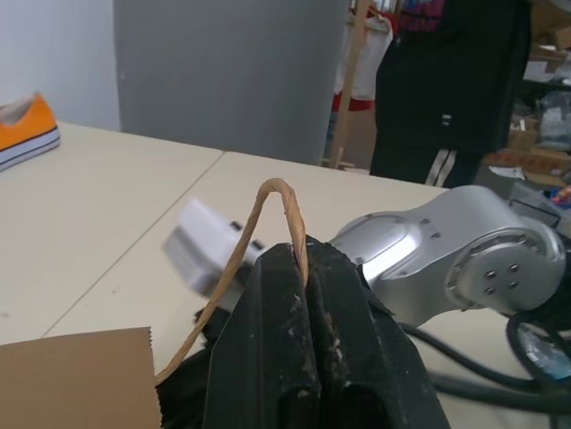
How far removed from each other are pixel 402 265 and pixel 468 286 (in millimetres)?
39

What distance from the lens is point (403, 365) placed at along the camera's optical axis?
0.205ft

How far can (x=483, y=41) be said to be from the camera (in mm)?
907

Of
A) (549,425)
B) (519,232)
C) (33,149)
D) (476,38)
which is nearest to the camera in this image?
(519,232)

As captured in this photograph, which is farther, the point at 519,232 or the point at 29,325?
the point at 29,325

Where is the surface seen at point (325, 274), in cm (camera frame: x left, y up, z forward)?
(-0.7, -1.1, 7.5)

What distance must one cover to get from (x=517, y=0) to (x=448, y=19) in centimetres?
13.9

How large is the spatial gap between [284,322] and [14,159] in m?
0.634

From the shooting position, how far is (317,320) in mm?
67

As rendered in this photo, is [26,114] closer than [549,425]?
No

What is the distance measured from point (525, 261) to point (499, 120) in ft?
2.683

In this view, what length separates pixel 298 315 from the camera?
2.55 inches

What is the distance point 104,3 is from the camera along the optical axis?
34.45 inches

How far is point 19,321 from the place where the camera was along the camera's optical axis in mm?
327

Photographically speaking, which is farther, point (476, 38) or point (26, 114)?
point (476, 38)

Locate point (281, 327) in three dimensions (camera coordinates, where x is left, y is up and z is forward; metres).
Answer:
(0.001, -0.017, 0.062)

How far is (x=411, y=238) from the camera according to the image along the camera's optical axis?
0.228 metres

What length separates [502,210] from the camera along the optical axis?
23.0 centimetres

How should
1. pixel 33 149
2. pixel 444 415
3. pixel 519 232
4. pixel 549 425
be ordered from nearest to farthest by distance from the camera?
pixel 444 415
pixel 519 232
pixel 549 425
pixel 33 149

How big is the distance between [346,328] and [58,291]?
14.57 inches

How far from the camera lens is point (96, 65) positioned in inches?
35.15

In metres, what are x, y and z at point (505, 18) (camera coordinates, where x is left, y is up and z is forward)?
(-0.450, 0.402, 0.897)

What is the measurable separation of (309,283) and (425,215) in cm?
18.4
